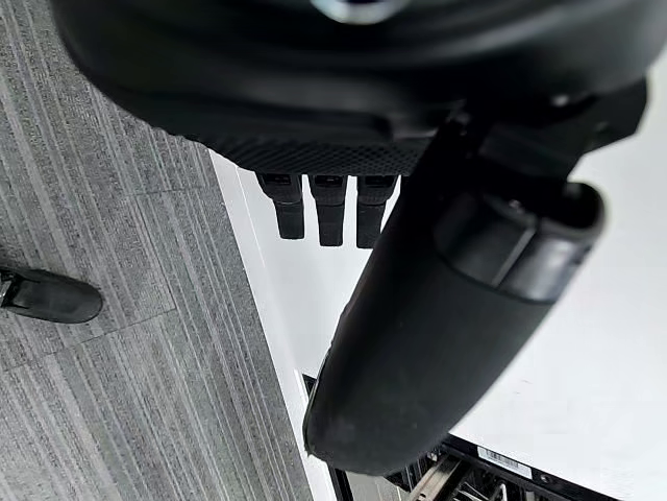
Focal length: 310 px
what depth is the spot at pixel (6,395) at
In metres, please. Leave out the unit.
0.456
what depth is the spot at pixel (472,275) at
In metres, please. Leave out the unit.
0.042
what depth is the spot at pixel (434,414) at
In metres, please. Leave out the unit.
0.056
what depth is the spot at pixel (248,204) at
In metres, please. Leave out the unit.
0.606
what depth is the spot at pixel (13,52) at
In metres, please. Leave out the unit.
0.451
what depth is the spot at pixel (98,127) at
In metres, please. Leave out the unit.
0.537
